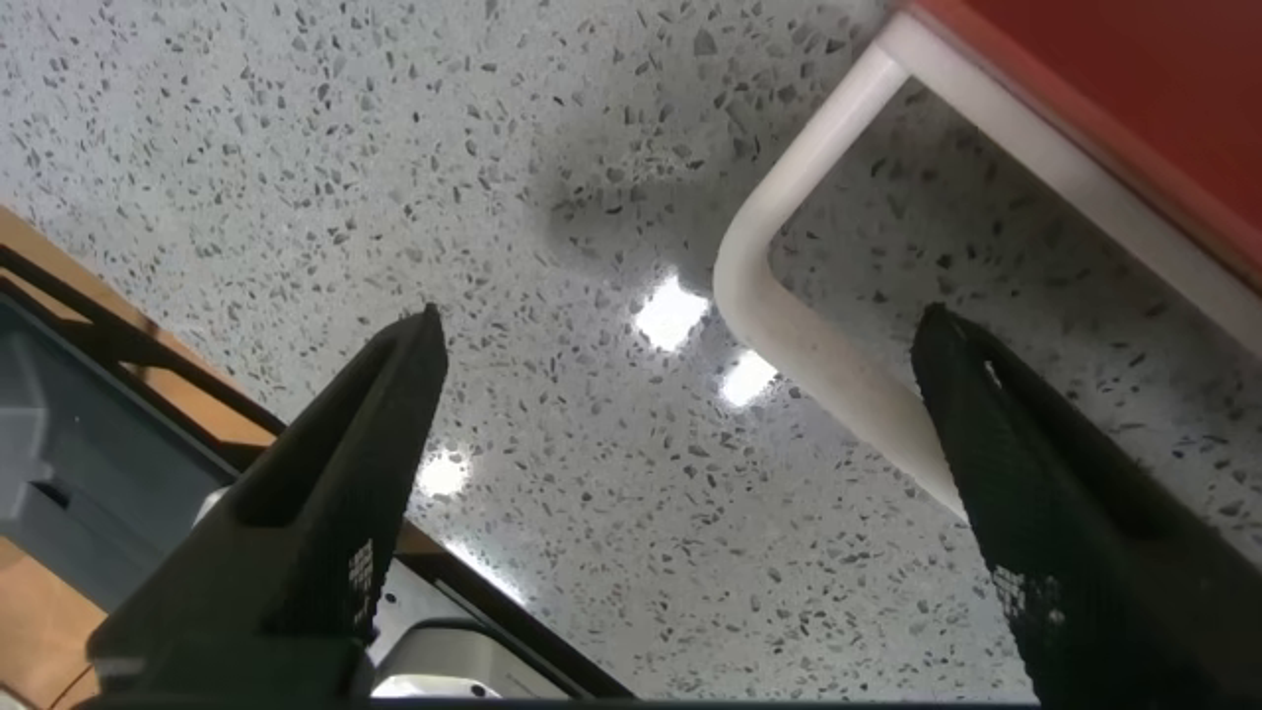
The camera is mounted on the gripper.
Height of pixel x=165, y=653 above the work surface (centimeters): 11
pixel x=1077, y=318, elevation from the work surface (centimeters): 0
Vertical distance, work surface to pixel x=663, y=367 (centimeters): 0
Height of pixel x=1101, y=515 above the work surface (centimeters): 6
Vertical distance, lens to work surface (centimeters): 14
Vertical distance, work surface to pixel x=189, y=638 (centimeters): 11
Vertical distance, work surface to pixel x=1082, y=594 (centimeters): 7
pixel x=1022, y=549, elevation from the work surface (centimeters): 6
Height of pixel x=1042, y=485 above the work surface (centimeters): 6
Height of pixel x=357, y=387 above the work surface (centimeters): 6
